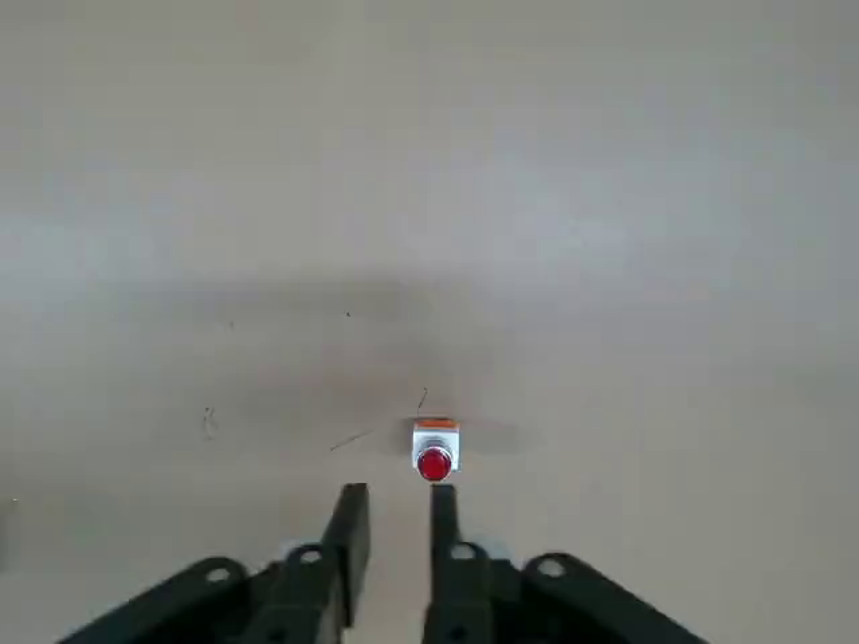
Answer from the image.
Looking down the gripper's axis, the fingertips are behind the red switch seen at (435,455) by two hundred twenty-two millimetres.
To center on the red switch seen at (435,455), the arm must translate right.
